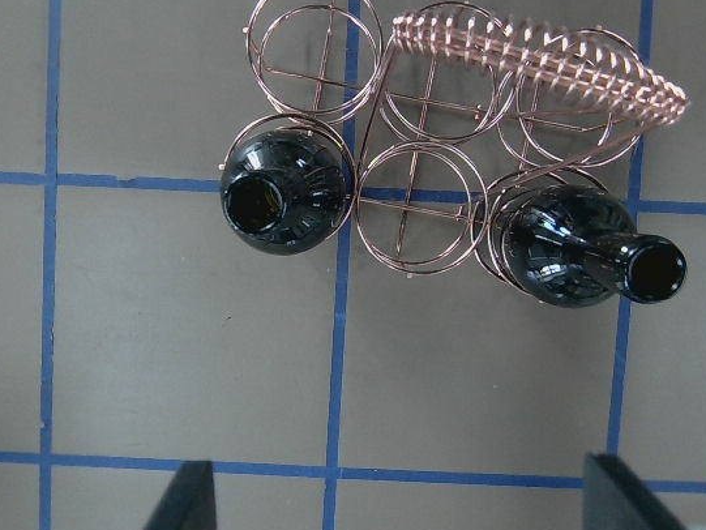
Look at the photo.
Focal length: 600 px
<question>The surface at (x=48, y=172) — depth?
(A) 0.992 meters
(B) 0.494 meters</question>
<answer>B</answer>
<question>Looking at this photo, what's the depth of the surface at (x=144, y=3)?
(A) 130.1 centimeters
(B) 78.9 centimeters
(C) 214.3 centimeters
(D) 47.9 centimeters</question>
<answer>D</answer>
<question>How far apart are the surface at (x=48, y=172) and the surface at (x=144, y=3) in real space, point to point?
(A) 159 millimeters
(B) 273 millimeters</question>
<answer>A</answer>
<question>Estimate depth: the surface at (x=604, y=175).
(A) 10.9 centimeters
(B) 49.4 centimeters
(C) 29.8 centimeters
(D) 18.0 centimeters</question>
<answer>B</answer>
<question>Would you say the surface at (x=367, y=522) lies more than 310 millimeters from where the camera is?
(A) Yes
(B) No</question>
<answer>A</answer>
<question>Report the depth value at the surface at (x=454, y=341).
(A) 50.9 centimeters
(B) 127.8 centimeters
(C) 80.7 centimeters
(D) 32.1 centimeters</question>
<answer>A</answer>
